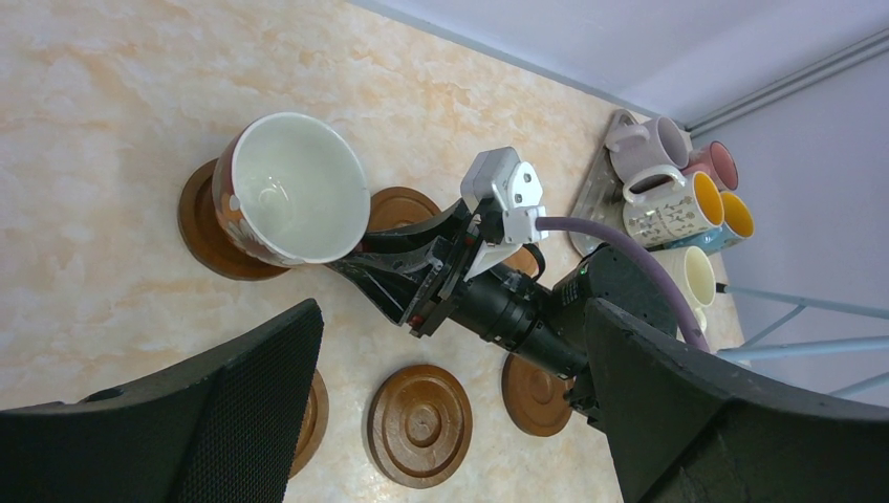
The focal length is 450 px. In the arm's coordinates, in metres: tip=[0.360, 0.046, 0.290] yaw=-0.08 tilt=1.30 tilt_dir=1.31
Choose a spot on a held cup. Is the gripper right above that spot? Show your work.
Held cup: at (287, 189)
Spot straight below the gripper: (263, 380)
Offset right in the picture ~ -0.011 m, ignoring height (the point only appears right of the landing spot because of the viewpoint)
Offset up in the picture ~ 0.153 m
Picture right, in the arm's axes = (cos(yaw), sin(yaw)) = (cos(-0.08), sin(-0.08)) = (0.997, -0.080)
Picture up, in the arm's axes = (-sin(yaw), cos(yaw)) = (0.080, 0.997)
Move = offset right * picture right + offset up * picture up = -0.011 * (0.997, -0.080) + 0.153 * (0.080, 0.997) = (0.001, 0.153) m
Goal = tip + move = (0.360, 0.046) + (0.001, 0.153) = (0.361, 0.199) m
Length of the move = sqrt(0.001**2 + 0.153**2) = 0.153 m
Lined up (within 0.02 m)? 0.153 >= 0.02, so no
